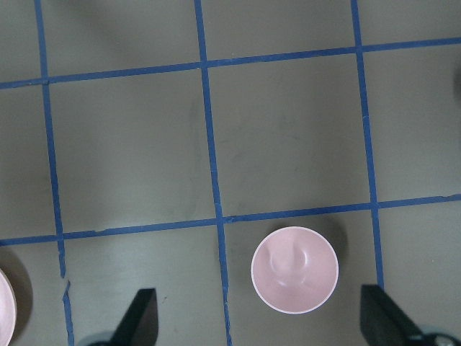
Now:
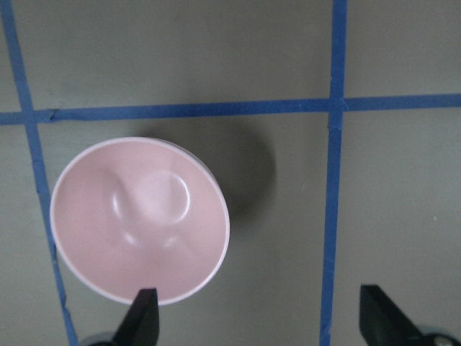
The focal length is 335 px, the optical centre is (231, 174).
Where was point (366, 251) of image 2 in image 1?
[401, 282]
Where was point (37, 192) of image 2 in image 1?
[219, 261]
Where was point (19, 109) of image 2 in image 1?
[215, 217]
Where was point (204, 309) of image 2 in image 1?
[313, 328]
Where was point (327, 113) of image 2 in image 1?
[370, 210]
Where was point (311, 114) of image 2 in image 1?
[362, 211]
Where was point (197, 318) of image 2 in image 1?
[308, 334]
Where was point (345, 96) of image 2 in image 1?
[378, 201]
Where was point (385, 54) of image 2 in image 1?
[393, 181]
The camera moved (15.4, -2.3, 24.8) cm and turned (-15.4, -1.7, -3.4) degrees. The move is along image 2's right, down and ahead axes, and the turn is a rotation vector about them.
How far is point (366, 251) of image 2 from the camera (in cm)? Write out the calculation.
Match in image 1: (401, 282)
Lens distortion: small
Without the rotation = (401, 282) rotated by (15.4, 1.7, 3.4) degrees = (401, 199)
Shift in y = 199 − 251 = -52 px
Pixels from centre = 199 − 174 = 25 px
Depth = (focal length × move down − pixels from centre × move ahead) / shift = (335 × (-2.3) − 25 × 24.8) / (-52) = (-770.5 − 620) / (-52) = -1390.5 / (-52) = 26.7 cm
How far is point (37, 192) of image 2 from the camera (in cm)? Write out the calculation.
Match in image 1: (219, 261)
Lens distortion: small
Without the rotation = (219, 261) rotated by (15.4, 1.7, 3.4) degrees = (227, 169)
Shift in x = 227 − 37 = 190 px
Pixels from centre = 227 − 231 = -4 px
Depth = (focal length × move right − pixels from centre × move ahead) / shift = (335 × 15.4 − (-4) × 24.8) / 190 = (5159 − (-99.2)) / 190 = 5258.2 / 190 = 27.7 cm
